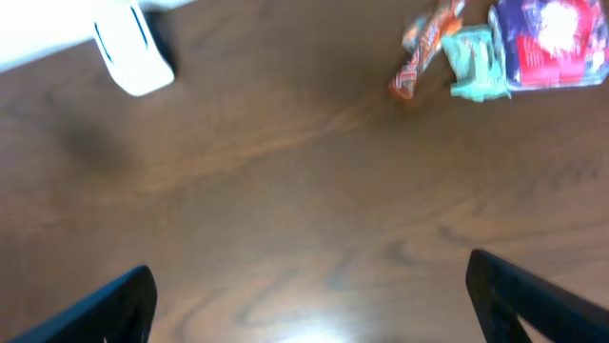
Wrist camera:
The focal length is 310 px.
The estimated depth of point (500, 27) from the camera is 0.45 metres.
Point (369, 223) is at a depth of 0.44 metres.
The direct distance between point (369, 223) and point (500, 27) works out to 0.34 metres.
